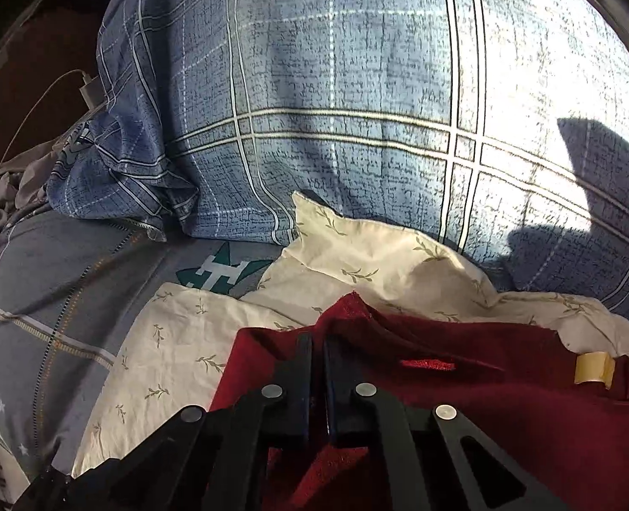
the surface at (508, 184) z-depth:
0.139 m.
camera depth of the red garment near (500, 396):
0.088 m.
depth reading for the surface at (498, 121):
0.123 m.
